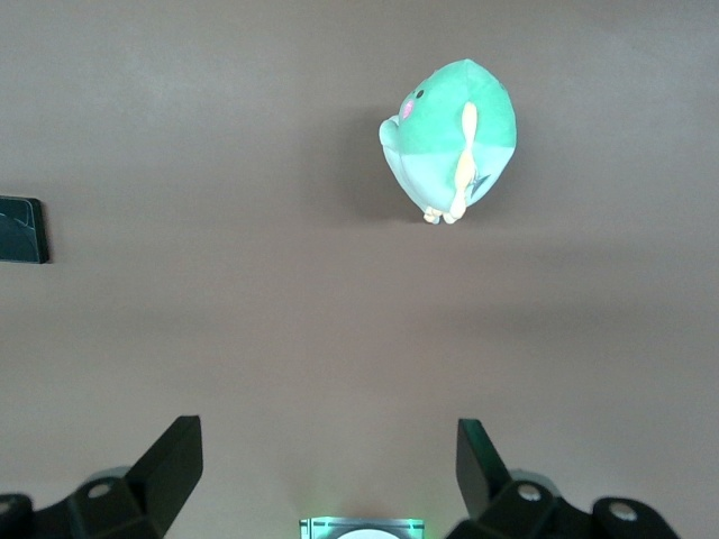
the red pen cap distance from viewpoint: No red pen cap in view
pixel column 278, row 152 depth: 53.0 cm
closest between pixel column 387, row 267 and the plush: The plush
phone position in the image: column 20, row 229
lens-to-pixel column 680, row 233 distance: 54.6 cm
